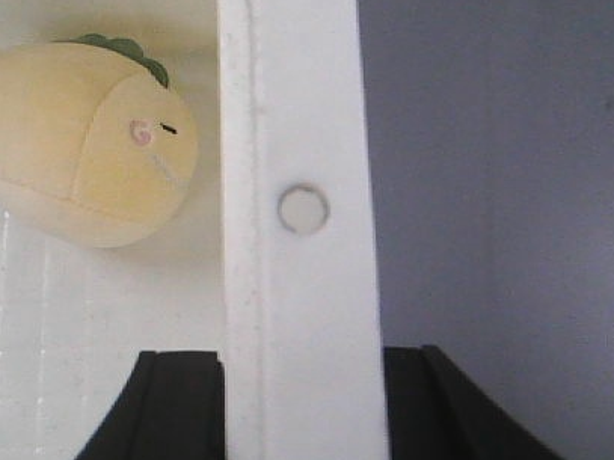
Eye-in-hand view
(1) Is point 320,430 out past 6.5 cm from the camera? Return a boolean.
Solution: true
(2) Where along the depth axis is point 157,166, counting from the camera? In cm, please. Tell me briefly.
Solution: Point 157,166 lies at roughly 29.8 cm from the camera.
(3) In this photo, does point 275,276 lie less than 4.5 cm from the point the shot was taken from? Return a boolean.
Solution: false
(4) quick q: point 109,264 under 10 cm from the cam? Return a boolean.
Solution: false
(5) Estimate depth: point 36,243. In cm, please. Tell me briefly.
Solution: In camera coordinates, point 36,243 has a depth of 28.1 cm.
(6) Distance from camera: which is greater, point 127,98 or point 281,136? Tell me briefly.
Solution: Measured from the camera, the farther of point 127,98 and point 281,136 is point 127,98.
